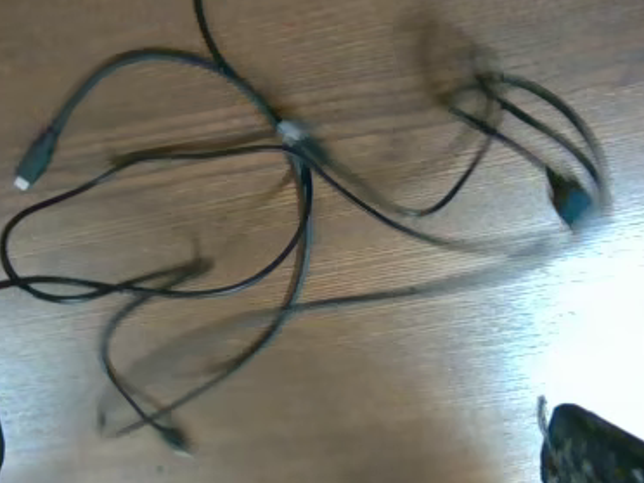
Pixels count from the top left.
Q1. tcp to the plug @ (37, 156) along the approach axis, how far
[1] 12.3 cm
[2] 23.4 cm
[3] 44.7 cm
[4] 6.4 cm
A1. [2] 23.4 cm

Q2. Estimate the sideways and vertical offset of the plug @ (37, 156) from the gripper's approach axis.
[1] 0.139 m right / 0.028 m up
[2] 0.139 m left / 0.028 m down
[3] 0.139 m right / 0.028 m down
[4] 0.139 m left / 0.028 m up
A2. [2] 0.139 m left / 0.028 m down

